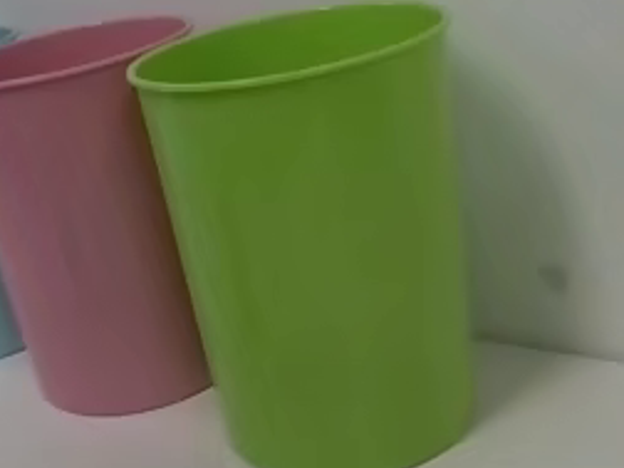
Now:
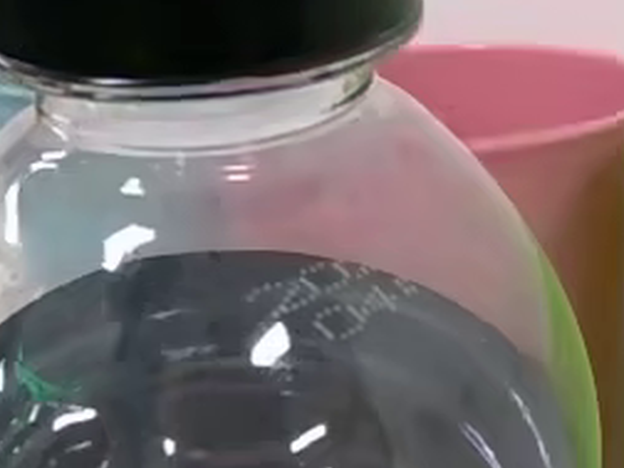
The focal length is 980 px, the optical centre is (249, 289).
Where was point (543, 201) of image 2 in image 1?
[107, 97]
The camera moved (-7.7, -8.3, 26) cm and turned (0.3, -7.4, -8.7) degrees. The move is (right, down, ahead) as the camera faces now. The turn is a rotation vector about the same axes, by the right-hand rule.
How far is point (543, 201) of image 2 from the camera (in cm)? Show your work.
In image 1: (107, 97)
Lens distortion: small
Without the rotation = (107, 97) rotated by (-0.3, 7.4, 8.7) degrees = (264, 94)
Disparity in x = 264 - 543 = -279 px
Pixels from centre = 264 - 249 = 15 px
Depth = (focal length * move right - pixels from centre * move ahead) / disparity = (980 * (-7.7) - 15 * 26) / (-279) = (-7546 - 390) / (-279) = -7936 / (-279) = 28.4 cm
